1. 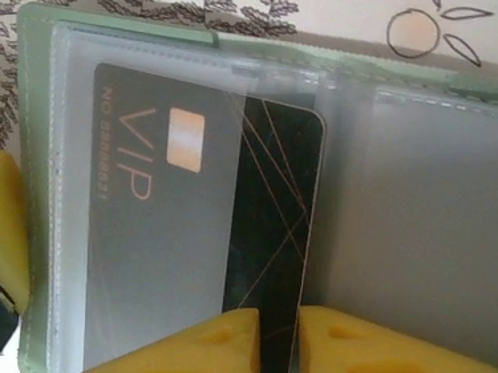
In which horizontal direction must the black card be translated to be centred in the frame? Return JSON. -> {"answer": "right"}
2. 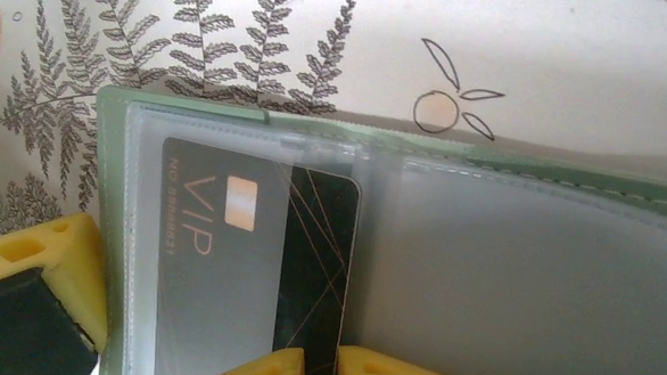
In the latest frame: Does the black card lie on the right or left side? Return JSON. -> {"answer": "left"}
